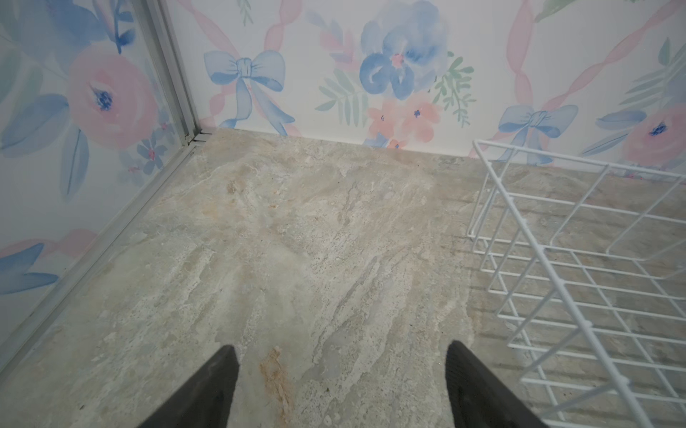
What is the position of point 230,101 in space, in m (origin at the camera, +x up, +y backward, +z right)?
(0.214, -0.467, -0.207)

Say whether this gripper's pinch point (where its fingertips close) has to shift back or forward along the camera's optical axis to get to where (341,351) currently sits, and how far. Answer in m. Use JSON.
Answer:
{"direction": "forward", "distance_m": 0.123}

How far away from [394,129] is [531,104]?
0.26 meters

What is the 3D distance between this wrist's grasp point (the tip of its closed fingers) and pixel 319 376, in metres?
0.13

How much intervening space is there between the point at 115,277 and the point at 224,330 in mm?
130

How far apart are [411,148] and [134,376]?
526mm

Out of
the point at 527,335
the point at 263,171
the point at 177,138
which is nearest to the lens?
the point at 527,335

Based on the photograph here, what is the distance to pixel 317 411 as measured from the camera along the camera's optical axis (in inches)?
7.32

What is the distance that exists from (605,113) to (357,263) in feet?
1.92

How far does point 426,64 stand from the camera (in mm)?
422

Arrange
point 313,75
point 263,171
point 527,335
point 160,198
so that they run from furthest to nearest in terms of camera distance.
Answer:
point 313,75 > point 263,171 > point 160,198 > point 527,335

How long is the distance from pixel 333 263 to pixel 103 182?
33.1 centimetres

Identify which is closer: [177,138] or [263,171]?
[263,171]

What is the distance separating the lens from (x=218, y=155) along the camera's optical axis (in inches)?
15.92

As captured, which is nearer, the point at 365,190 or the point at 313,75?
the point at 365,190

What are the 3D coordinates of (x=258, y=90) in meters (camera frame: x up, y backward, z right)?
(0.228, -0.454, -0.150)

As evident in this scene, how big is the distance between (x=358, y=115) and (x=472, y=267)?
33.3 centimetres

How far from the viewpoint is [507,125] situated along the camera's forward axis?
485 millimetres

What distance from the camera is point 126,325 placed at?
0.21 meters

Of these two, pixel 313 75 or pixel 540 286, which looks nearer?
pixel 540 286

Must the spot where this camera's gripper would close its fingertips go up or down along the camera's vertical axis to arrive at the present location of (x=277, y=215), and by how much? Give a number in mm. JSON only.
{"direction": "up", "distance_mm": 56}

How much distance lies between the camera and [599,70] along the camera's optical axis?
42.3 cm

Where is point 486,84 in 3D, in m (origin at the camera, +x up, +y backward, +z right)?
(0.232, -0.440, 0.273)

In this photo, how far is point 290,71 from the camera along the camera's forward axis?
1.419 ft

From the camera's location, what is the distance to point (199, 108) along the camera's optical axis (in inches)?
18.74

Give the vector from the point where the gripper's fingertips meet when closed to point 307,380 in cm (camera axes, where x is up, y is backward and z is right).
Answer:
(-7.4, -10.5, -2.4)

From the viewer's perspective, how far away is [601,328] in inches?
10.28
